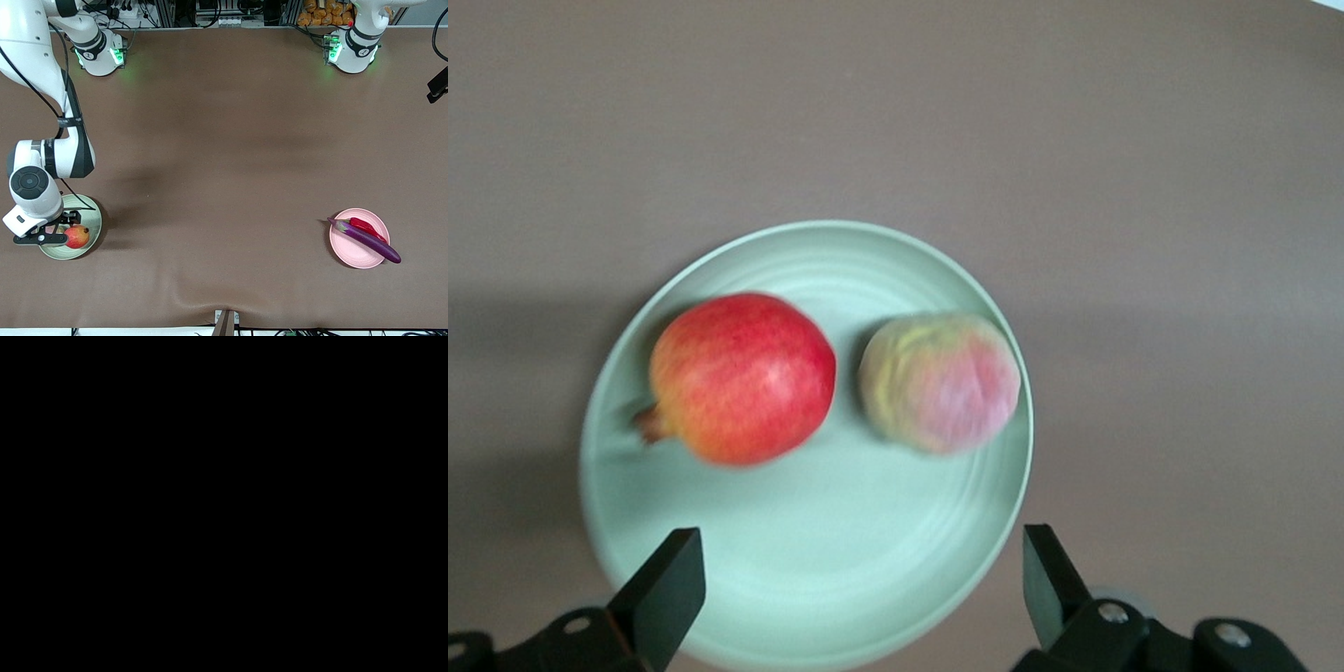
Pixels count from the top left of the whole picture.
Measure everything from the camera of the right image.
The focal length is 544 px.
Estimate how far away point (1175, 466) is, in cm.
38.1
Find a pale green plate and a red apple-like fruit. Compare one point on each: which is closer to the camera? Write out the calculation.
Pale green plate: pixel (826, 595), depth ~ 29.0 cm
Red apple-like fruit: pixel (740, 377), depth ~ 21.8 cm
Compare the depths: 21.8 < 29.0
Closer: red apple-like fruit
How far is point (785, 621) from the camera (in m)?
0.279
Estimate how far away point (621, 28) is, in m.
0.251
